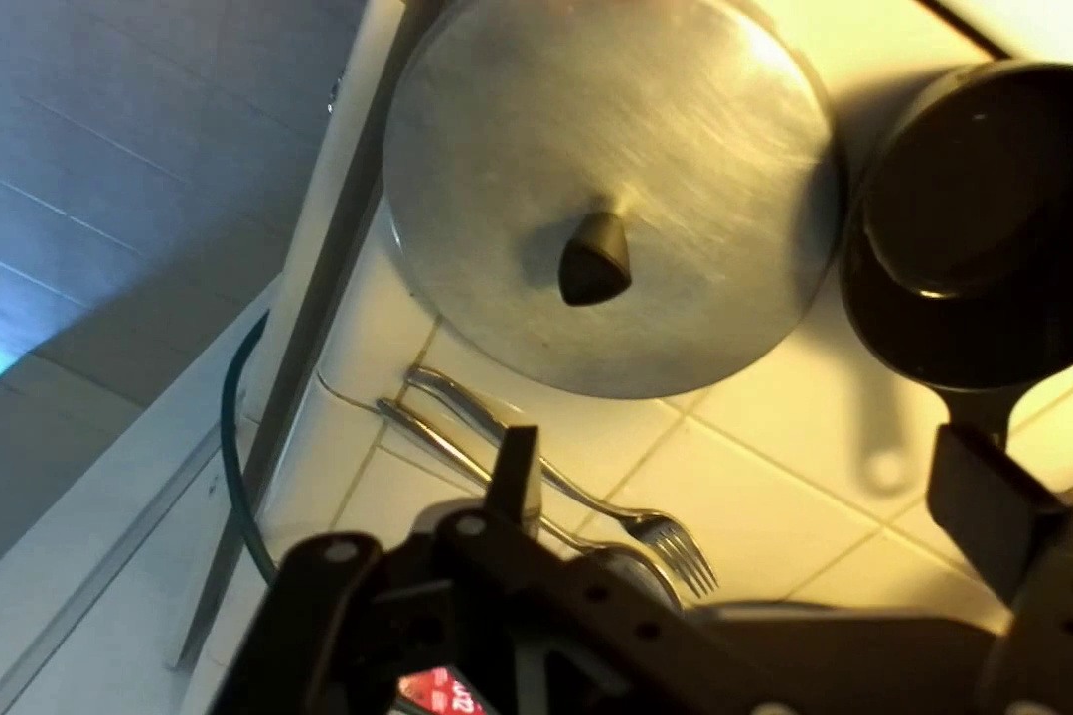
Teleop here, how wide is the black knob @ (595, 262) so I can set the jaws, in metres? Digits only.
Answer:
0.020
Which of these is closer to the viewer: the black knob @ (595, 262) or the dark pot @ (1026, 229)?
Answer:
black knob
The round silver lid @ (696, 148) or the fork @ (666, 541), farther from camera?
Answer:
fork
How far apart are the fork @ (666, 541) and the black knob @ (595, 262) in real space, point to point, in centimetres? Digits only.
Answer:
19.7
